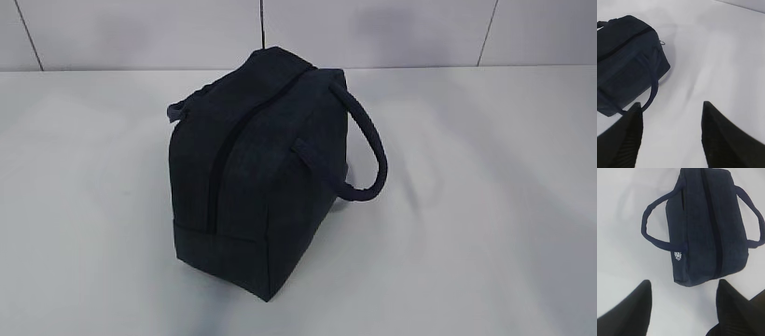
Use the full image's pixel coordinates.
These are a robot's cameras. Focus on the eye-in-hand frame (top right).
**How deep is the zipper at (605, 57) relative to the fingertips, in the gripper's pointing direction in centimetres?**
23.8 cm

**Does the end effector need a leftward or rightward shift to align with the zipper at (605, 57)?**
left

